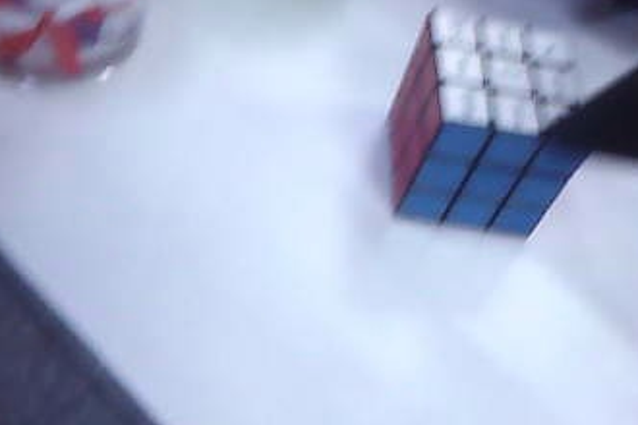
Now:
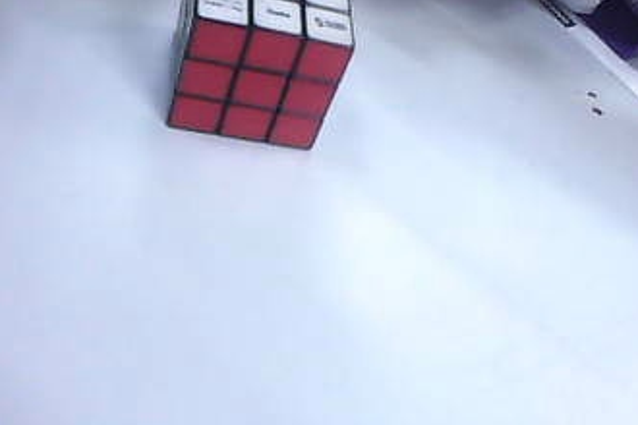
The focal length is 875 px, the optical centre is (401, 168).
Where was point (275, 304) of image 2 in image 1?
[425, 330]
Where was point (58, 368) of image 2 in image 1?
[225, 374]
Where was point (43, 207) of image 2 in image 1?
[217, 219]
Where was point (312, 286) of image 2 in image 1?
[461, 316]
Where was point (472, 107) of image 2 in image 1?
hidden
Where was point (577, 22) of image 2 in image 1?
out of view
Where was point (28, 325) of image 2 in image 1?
[199, 331]
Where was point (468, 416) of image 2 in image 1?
out of view
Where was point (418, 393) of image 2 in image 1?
out of view
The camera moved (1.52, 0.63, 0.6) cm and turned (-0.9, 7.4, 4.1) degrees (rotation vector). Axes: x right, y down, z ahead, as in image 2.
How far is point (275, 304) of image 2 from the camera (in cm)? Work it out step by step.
Same point in image 1: (425, 330)
Lens distortion: small
With the camera's turn undone = (425, 330) rotated by (0.9, -7.4, -4.1) degrees = (323, 318)
Disparity in x = 323 - 275 = 48 px
Pixels from centre = 323 - 401 = -78 px
Depth = (focal length × move right - pixels from centre × move ahead) / disparity = (875 × 1.52 - (-78) × 0.6) / 48 = (1330 - (-46.8)) / 48 = 1376.8 / 48 = 28.7 cm
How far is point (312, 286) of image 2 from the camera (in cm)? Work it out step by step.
Same point in image 1: (461, 316)
Lens distortion: small
With the camera's turn undone = (461, 316) rotated by (0.9, -7.4, -4.1) degrees = (358, 301)
Disparity in x = 358 - 312 = 46 px
Pixels from centre = 358 - 401 = -43 px
Depth = (focal length × move right - pixels from centre × move ahead) / disparity = (875 × 1.52 - (-43) × 0.6) / 46 = (1330 - (-25.8)) / 46 = 1355.8 / 46 = 29.5 cm
